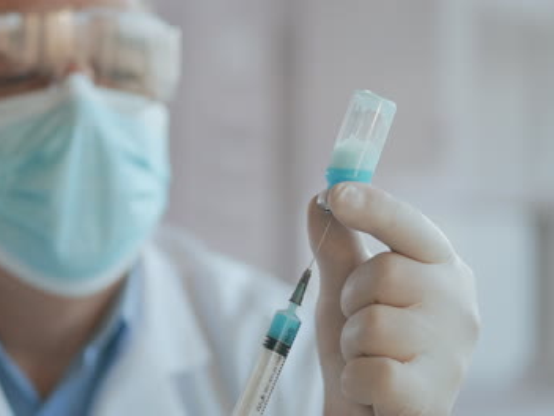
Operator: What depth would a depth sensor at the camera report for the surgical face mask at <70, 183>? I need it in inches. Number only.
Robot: 23.8
